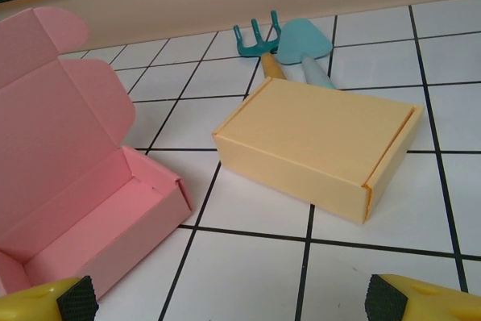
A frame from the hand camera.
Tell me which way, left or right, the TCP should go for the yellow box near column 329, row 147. right
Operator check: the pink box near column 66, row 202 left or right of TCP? left
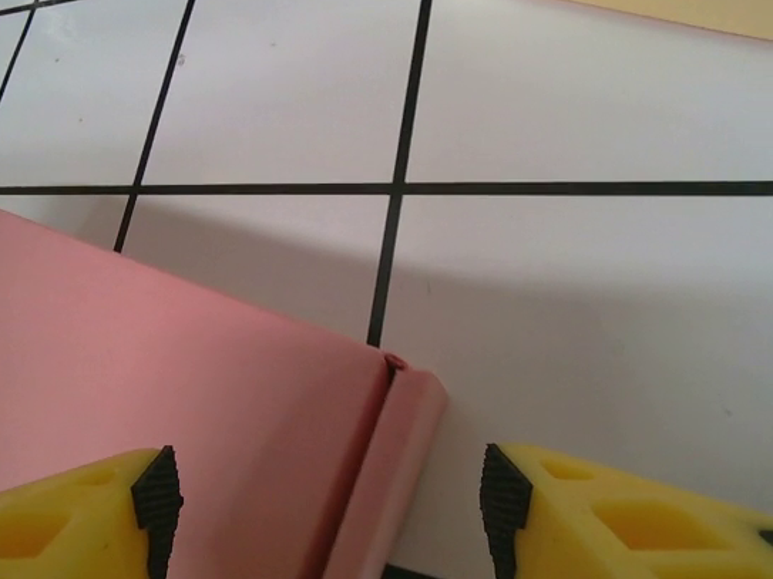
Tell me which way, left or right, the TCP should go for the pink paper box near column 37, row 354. left
